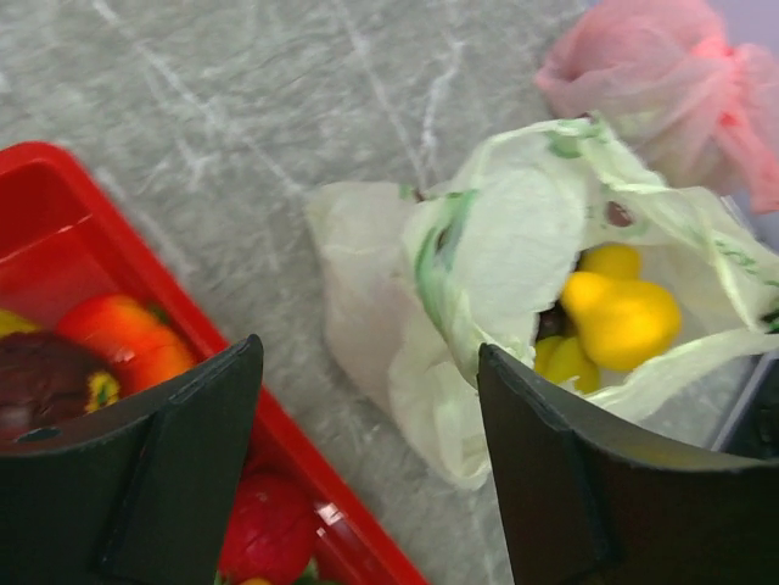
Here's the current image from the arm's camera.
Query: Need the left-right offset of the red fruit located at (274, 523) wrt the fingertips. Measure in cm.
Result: left by 5.7 centimetres
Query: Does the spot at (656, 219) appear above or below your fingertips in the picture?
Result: above
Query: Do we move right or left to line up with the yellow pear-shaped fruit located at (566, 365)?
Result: right
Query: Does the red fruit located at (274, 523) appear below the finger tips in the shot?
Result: yes
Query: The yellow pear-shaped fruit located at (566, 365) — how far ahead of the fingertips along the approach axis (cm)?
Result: 11.7 centimetres
